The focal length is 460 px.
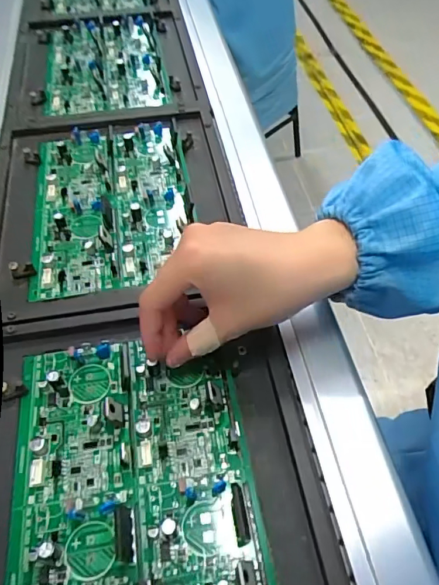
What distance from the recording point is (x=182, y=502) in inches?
11.58

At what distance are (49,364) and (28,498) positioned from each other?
0.095 metres

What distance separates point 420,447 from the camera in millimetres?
447

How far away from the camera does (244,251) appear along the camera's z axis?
0.295 meters

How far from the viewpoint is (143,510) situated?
0.956 ft

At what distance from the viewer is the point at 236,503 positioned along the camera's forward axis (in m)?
0.275

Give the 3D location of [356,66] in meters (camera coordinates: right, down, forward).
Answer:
(0.628, -1.037, 2.135)

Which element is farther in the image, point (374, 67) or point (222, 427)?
point (374, 67)

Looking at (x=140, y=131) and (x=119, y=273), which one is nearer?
(x=119, y=273)

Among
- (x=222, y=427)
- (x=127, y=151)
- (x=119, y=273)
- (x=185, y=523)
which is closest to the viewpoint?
(x=185, y=523)

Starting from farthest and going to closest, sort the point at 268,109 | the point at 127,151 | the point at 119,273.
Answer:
1. the point at 268,109
2. the point at 127,151
3. the point at 119,273

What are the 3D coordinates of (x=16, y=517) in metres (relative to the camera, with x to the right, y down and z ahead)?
(-0.126, 0.140, 0.289)

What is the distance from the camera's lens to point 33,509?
0.292 meters

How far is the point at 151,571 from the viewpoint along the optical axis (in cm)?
27.2

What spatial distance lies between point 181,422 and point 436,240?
208 millimetres

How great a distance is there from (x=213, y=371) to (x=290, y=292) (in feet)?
0.296

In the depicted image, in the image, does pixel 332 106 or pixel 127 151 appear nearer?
pixel 127 151

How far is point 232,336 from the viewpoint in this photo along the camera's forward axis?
0.309 meters

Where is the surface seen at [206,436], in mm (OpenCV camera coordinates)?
(-9, 98, 317)

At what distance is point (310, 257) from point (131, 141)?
286 millimetres

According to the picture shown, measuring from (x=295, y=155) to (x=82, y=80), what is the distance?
1.214 meters

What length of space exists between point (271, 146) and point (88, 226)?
1310 millimetres

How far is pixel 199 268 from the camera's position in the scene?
0.935 ft
